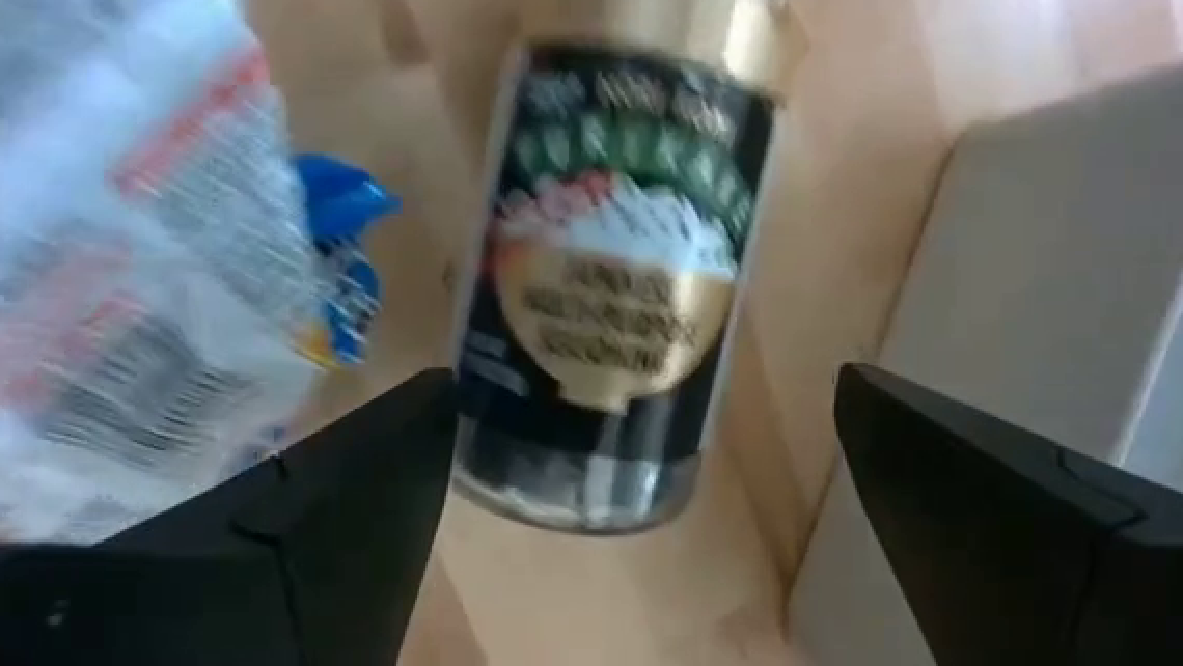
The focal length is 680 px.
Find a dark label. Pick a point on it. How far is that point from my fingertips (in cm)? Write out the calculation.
Where the fingertips would meet: pixel (665, 404), depth ≈ 10.9 cm
Dark label: pixel (636, 140), depth ≈ 11.5 cm
Forward = object depth - fingertip depth = 11.5 - 10.9 = 0.6 cm
Right of the fingertips ≈ -0.4 cm
Down from the fingertips ≈ -4.4 cm
Total distance = sqrt(forward^2 + right^2 + down^2) = sqrt(0.6^2 + (-0.4)^2 + (-4.4)^2) = 4.5 cm
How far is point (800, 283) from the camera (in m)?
0.189
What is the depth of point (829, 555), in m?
0.183
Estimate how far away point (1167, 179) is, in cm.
12.3
